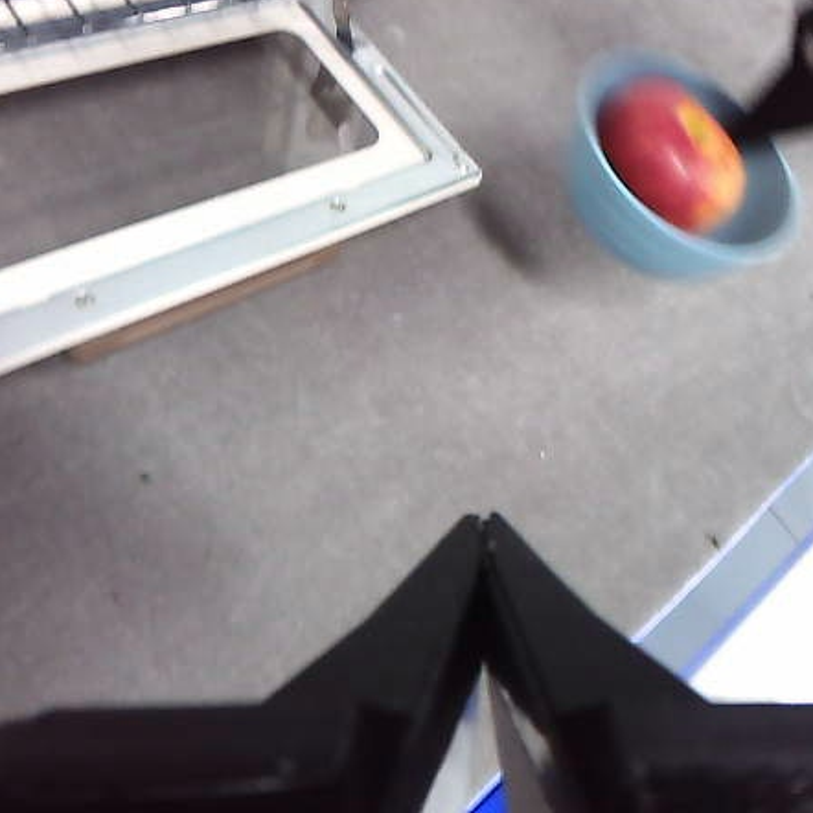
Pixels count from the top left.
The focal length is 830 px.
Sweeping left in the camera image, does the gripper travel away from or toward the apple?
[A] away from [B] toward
[A]
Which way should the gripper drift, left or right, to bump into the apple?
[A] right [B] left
[A]
